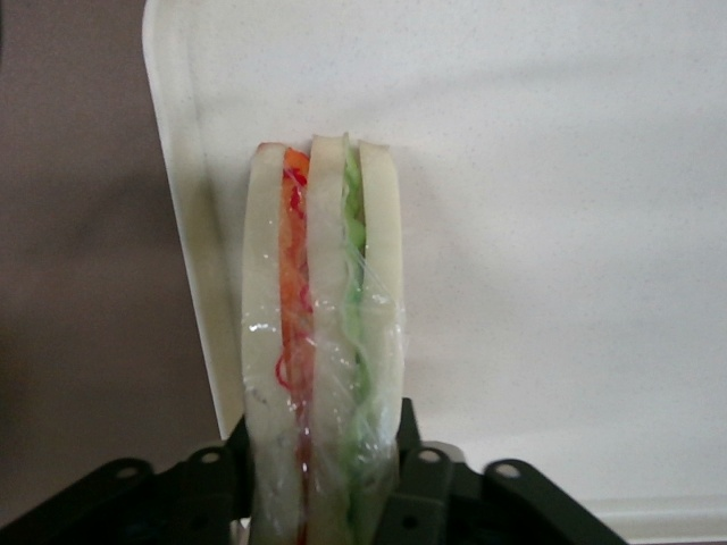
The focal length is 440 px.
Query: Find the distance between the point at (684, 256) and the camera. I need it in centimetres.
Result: 18 cm
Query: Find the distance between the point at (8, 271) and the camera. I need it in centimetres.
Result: 18 cm
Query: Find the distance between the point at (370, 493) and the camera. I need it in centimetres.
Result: 11 cm
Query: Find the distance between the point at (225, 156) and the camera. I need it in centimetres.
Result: 17 cm
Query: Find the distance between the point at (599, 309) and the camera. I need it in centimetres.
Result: 19 cm
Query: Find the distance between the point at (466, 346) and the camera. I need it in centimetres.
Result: 20 cm
